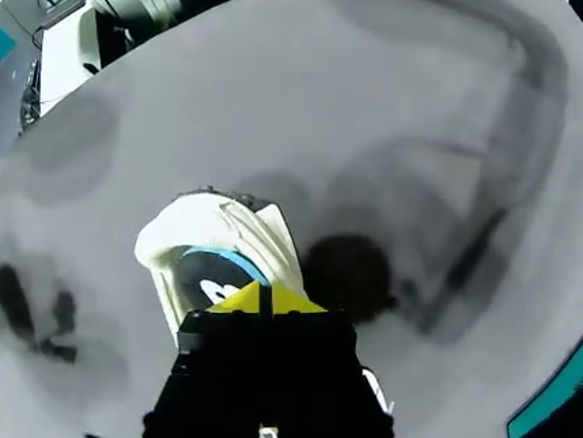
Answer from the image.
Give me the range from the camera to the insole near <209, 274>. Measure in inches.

6.0in

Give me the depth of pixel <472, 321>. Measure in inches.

8.9in

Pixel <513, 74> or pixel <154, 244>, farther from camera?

Pixel <513, 74>

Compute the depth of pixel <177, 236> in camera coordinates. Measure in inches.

5.1in

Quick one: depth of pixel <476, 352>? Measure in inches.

8.8in

